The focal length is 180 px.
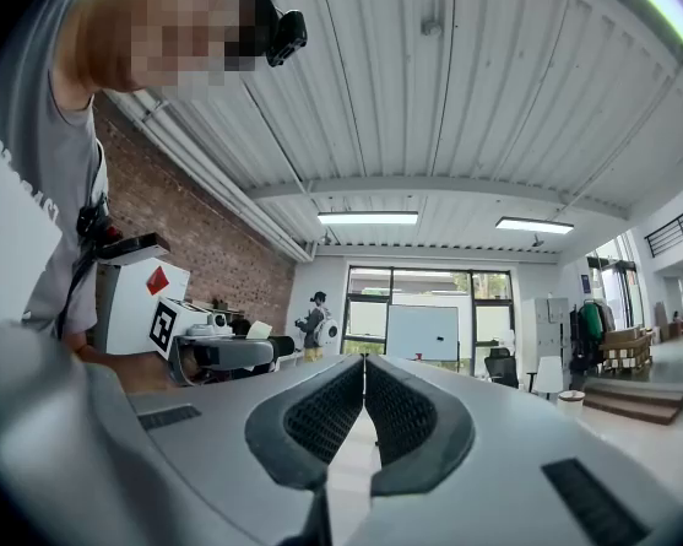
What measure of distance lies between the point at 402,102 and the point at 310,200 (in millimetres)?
1725

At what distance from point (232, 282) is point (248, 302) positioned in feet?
1.455

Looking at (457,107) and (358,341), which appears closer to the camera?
(457,107)

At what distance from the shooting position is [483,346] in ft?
9.521

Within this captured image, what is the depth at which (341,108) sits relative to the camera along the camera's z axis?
1209mm

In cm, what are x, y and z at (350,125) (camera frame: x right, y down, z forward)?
(4.6, -127.5, 134.8)

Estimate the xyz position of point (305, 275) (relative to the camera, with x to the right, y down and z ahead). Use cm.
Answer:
(-76.8, 5.5, 400.6)

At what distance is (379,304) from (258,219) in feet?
8.953

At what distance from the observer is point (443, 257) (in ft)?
10.686

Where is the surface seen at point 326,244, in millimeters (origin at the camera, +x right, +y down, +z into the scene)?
(-319, -601, 3949)

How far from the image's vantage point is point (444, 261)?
11.122ft

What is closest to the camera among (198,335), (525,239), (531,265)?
(198,335)

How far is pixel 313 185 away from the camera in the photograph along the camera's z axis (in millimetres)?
2067

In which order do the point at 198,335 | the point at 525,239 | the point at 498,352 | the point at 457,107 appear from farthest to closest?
the point at 525,239 > the point at 498,352 > the point at 457,107 > the point at 198,335

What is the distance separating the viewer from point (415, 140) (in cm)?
137.2

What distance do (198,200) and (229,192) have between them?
0.415m

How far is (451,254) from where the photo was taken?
126.93 inches

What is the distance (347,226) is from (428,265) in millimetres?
1842

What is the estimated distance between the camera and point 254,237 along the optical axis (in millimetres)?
2816

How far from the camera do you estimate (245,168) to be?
2001 millimetres

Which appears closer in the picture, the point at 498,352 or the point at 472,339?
the point at 498,352

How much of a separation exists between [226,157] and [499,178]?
3.136m

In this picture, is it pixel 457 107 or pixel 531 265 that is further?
pixel 531 265
